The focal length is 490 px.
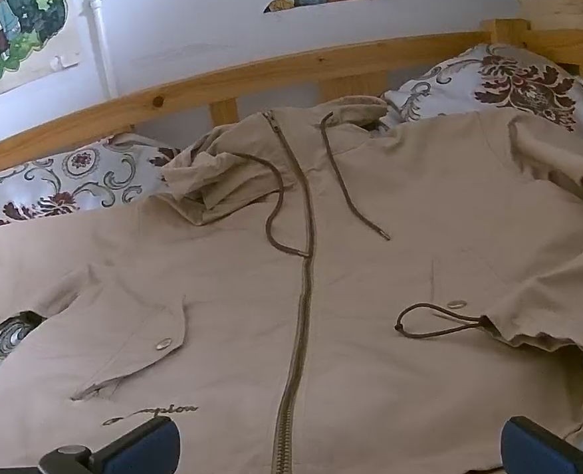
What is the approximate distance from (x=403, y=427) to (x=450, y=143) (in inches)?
16.87

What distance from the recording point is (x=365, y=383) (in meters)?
0.29

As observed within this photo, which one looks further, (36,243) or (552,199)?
(36,243)

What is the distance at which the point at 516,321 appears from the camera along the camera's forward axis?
0.29m

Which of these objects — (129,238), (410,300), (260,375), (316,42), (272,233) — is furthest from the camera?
(316,42)

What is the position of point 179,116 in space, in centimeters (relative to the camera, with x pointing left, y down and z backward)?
(19.7, -21.5, -84.7)

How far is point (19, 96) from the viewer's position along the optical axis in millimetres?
857

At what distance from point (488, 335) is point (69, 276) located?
47.8cm

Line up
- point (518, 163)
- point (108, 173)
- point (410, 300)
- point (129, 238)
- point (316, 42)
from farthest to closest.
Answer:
point (316, 42), point (108, 173), point (129, 238), point (518, 163), point (410, 300)

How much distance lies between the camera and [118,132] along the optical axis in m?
0.83

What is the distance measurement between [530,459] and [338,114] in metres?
0.61

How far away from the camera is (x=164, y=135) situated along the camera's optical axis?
2.803 ft

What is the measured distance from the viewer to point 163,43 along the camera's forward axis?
85.2 cm

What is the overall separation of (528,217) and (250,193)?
1.127ft

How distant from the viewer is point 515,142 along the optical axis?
50.6cm

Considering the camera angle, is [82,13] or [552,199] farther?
[82,13]

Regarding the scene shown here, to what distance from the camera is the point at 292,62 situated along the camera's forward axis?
0.82m

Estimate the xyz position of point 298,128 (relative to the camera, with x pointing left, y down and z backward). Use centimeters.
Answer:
(-0.7, -14.0, -63.6)

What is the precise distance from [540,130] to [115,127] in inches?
26.64

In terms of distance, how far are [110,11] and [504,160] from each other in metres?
0.73

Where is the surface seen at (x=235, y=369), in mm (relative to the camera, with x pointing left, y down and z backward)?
(42, 96, -352)

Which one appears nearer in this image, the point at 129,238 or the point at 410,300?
the point at 410,300

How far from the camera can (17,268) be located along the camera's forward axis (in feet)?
1.86
